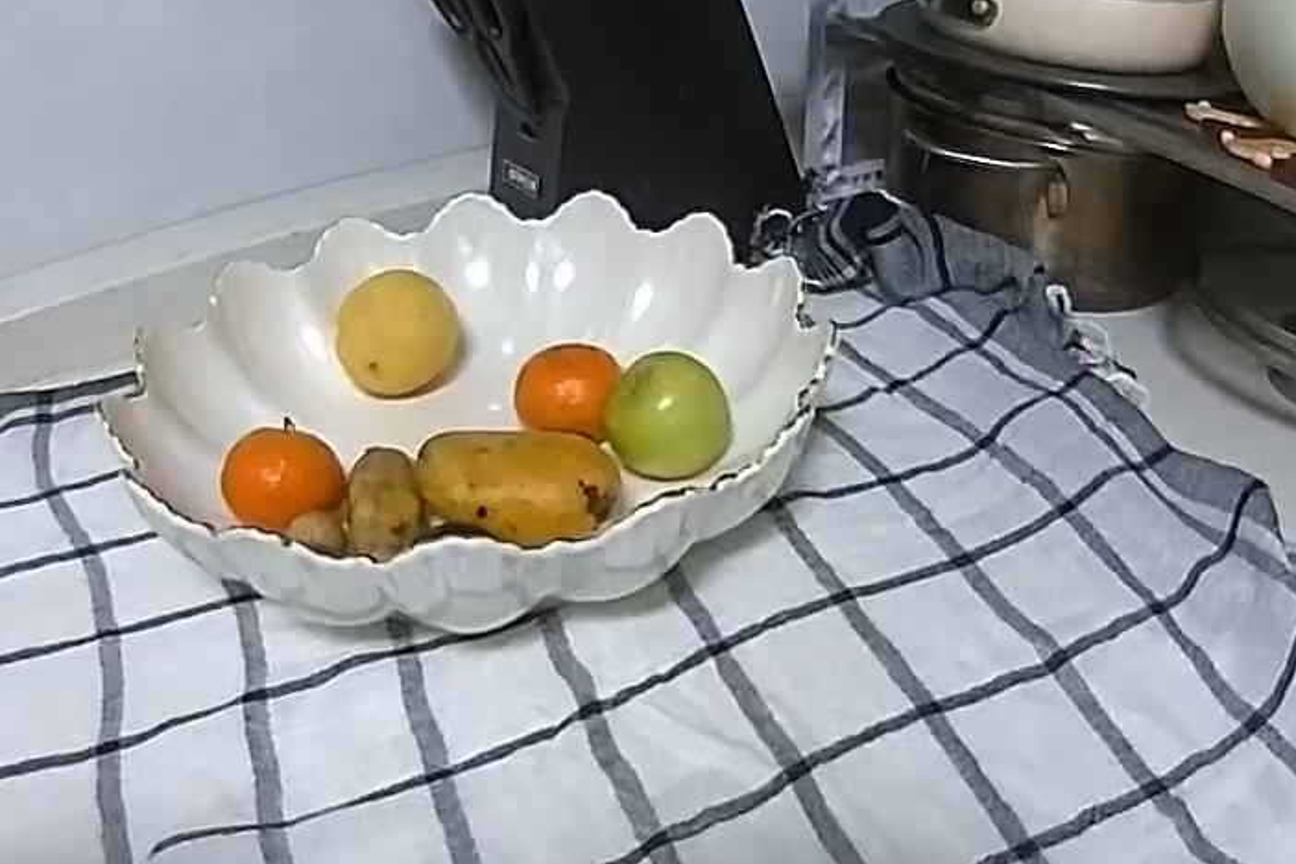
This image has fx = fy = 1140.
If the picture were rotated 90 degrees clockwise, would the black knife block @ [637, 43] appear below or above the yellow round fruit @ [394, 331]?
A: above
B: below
B
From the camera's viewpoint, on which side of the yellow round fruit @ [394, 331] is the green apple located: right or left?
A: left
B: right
B
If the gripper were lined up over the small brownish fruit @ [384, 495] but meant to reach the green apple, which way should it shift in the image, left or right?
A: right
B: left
A
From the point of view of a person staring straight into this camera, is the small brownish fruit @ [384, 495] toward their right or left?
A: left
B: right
B
